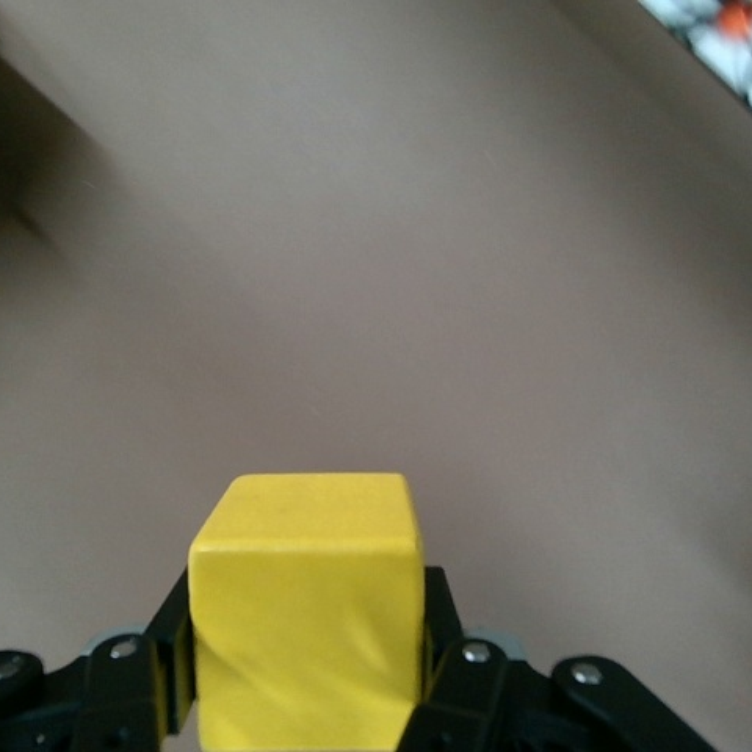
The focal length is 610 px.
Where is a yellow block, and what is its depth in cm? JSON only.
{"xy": [304, 563], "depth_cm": 13.4}
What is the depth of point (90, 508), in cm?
54.8
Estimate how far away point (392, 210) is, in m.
0.49
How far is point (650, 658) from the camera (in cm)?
50.8
